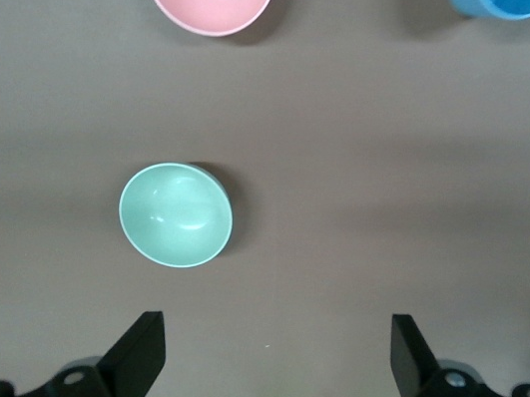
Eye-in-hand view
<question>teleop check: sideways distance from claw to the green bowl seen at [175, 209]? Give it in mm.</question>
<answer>162 left</answer>
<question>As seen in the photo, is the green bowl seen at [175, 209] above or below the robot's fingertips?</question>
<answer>above</answer>
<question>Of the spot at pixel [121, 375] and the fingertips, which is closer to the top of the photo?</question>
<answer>the fingertips</answer>
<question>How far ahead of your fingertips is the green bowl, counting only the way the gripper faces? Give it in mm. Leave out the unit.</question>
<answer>353</answer>
